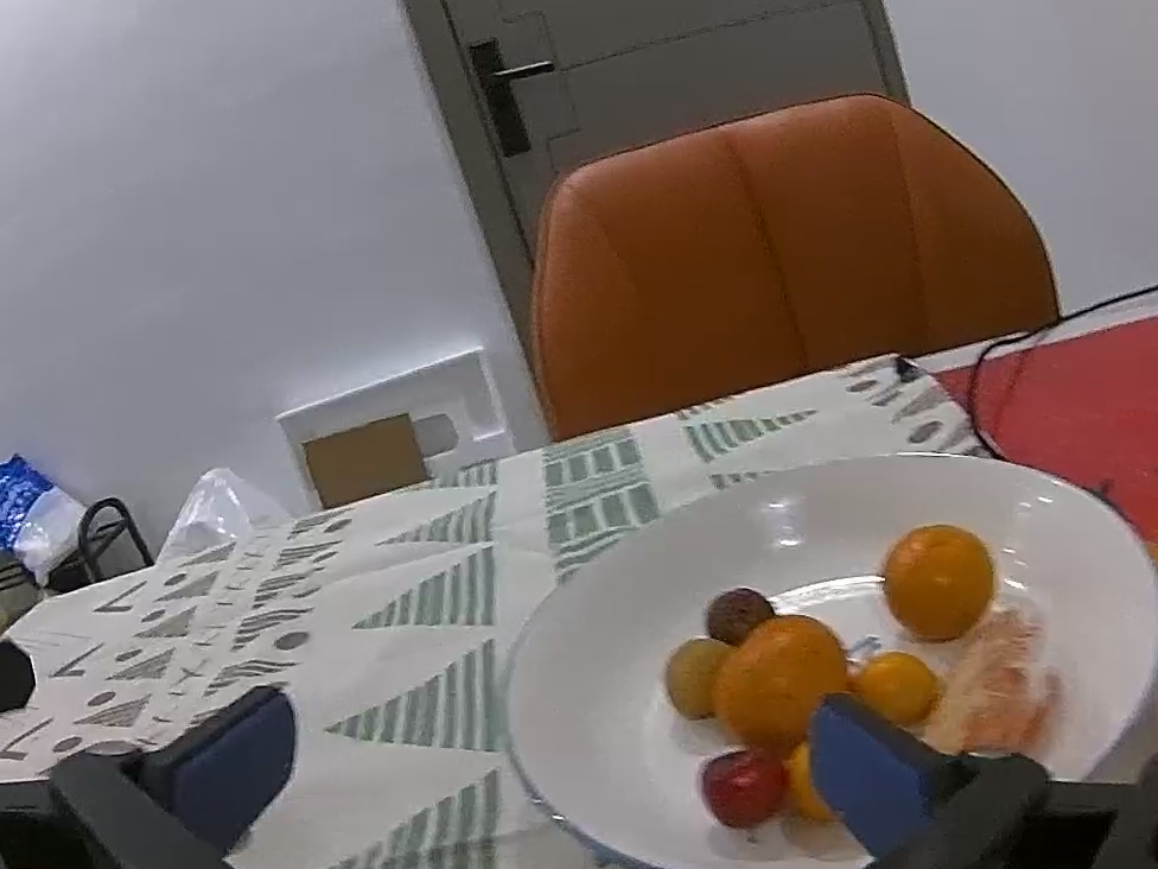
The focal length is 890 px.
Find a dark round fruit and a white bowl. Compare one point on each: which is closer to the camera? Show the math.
Dark round fruit: pixel (743, 788), depth ~ 22.1 cm
White bowl: pixel (604, 750), depth ~ 26.6 cm
Depths: 22.1 < 26.6
Closer: dark round fruit
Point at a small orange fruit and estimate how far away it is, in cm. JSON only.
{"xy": [940, 579], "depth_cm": 26.1}
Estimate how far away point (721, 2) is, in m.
1.466
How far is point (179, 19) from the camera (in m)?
1.489
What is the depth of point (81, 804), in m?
0.073
